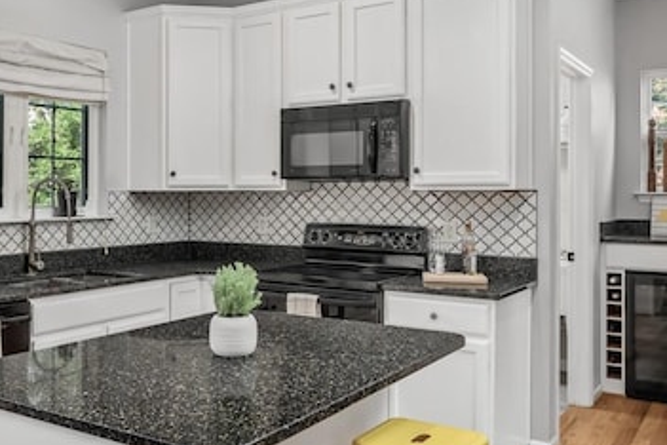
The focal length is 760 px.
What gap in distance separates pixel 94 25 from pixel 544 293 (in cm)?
284

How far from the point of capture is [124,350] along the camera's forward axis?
2.03 meters

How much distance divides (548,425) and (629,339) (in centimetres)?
135

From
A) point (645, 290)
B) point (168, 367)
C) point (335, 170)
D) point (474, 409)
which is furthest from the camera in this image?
point (645, 290)

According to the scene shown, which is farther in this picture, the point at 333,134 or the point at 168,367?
the point at 333,134

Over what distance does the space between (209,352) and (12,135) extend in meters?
2.36

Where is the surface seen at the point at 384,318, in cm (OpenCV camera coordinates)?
(23, 45, 364)

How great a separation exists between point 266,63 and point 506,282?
1.79m

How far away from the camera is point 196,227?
5.04 metres

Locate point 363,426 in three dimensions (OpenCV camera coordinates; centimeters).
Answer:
(9, 63, 236)

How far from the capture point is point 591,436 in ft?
14.2

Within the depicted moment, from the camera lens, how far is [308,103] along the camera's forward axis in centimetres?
420

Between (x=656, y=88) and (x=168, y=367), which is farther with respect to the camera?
(x=656, y=88)

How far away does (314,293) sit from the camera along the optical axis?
3702mm

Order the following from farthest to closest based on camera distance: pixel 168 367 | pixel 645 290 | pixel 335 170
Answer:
pixel 645 290 → pixel 335 170 → pixel 168 367

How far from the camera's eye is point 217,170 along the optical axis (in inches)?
175

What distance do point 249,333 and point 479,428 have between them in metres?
1.78

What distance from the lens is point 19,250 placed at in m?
3.79

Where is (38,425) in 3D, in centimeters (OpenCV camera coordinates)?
(-62, 43, 155)

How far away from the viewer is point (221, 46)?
442cm

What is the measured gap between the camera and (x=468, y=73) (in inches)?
148

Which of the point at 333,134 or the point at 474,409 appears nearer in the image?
the point at 474,409

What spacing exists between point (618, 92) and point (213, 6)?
9.37 ft
